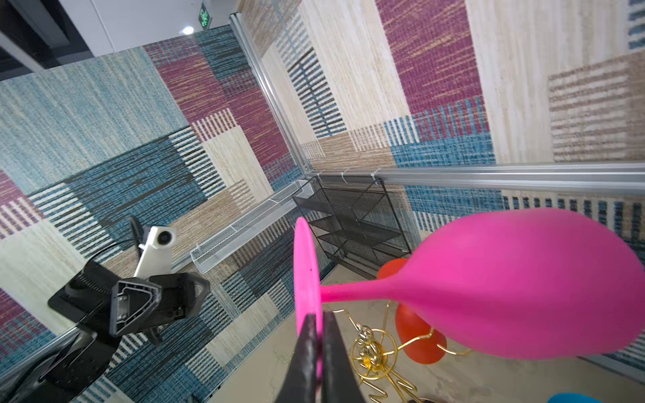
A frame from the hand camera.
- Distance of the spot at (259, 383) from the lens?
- 27.2 inches
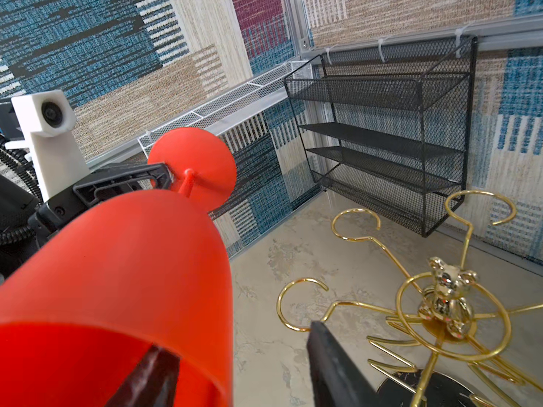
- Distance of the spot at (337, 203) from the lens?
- 31.2 inches
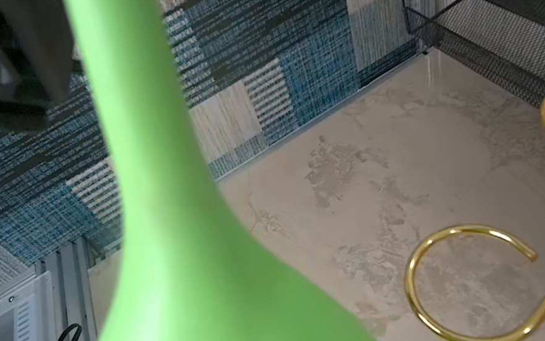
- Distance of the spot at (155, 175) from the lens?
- 1.8 inches
